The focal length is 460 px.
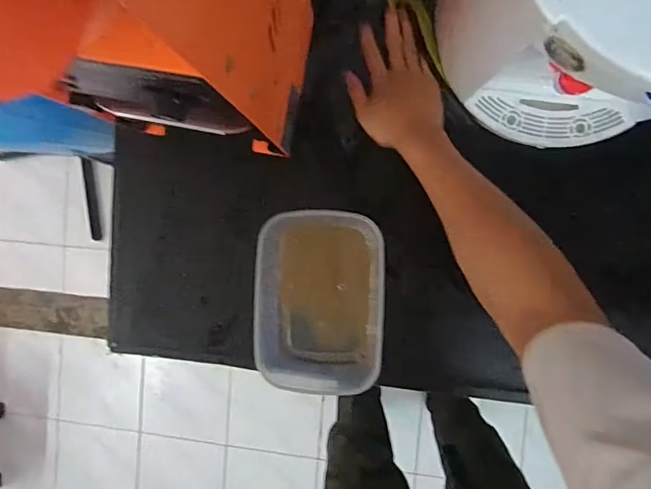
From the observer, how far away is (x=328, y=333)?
1.951ft

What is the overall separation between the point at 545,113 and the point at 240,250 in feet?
1.364

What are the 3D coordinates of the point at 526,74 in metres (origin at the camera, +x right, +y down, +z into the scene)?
(0.240, -0.202, 0.550)

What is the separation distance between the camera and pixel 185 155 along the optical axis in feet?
1.899

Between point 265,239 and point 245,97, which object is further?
point 265,239

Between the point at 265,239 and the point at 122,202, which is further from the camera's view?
the point at 122,202

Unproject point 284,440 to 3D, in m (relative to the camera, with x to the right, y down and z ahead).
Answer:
(-0.128, 0.612, 1.450)

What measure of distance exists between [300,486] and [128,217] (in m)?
1.143

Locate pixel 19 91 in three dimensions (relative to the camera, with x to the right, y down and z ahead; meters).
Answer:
(-0.107, -0.053, 0.157)

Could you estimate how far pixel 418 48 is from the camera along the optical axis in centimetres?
56.8

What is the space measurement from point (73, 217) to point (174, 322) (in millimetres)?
1138

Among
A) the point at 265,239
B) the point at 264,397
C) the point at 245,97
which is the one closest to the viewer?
the point at 245,97

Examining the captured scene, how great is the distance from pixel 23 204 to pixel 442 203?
5.206 ft

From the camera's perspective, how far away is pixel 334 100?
591 mm

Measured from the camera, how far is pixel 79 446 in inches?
62.40

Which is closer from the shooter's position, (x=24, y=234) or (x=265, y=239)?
(x=265, y=239)

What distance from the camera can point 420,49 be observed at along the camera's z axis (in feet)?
1.863

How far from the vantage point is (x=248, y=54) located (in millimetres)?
305

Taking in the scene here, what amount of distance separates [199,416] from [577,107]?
4.603ft

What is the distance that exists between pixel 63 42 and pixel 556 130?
0.547m

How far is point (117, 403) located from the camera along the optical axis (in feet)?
5.140

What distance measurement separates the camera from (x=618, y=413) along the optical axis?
27.5 cm

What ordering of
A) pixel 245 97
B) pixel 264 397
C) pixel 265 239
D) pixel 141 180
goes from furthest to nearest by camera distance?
pixel 264 397, pixel 141 180, pixel 265 239, pixel 245 97
